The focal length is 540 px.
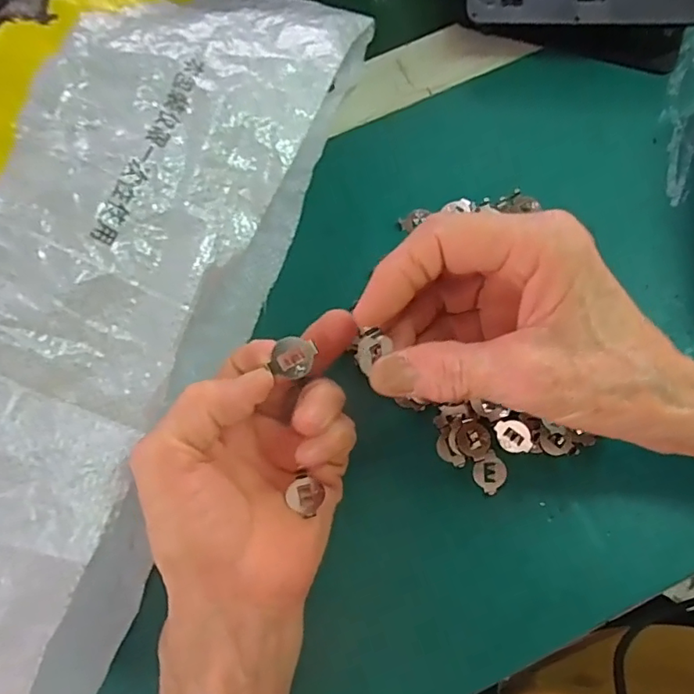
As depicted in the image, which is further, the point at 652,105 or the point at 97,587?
the point at 652,105

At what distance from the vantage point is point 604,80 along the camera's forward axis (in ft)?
1.058

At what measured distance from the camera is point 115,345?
0.791 feet

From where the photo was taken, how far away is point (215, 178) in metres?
0.258

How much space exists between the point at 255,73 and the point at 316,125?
0.052 meters

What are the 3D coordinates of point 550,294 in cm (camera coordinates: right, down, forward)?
(7.0, -1.7, 17.9)

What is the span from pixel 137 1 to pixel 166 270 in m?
0.148

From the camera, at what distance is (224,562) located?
19.9cm

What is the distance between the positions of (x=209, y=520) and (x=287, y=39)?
0.744 ft

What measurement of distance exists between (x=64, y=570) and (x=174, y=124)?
18.4 centimetres

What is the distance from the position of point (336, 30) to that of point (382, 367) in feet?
0.654

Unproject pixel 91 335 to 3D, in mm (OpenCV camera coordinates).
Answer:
(-100, -2, 237)

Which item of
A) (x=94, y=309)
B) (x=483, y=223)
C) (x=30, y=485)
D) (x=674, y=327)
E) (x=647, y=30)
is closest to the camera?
(x=483, y=223)

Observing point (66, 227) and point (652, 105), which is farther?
point (652, 105)

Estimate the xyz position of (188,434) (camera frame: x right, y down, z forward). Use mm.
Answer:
(-57, 34, 208)

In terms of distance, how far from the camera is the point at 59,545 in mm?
207

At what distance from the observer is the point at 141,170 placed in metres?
0.247

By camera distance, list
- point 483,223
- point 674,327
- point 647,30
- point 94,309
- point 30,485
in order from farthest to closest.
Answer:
point 647,30
point 674,327
point 94,309
point 30,485
point 483,223

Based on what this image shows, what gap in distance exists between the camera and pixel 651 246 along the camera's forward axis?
0.287 metres

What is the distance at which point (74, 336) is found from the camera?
235 millimetres

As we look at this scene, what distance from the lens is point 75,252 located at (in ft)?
0.771

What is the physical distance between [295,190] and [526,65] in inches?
6.19

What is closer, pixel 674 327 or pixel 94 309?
pixel 94 309
